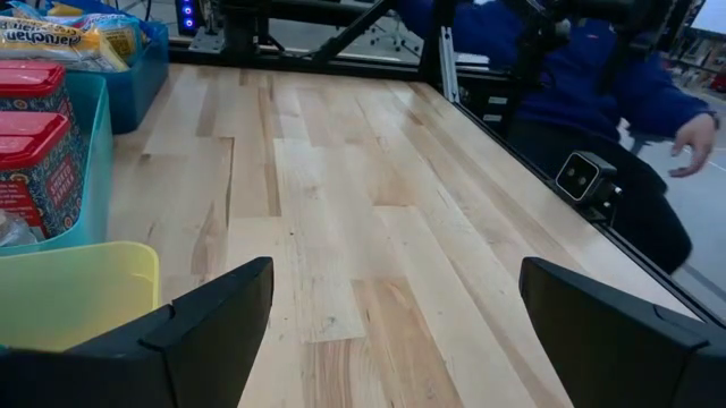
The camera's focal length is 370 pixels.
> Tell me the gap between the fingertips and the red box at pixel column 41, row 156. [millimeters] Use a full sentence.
The separation between the fingertips and the red box at pixel column 41, row 156 measures 228 millimeters.
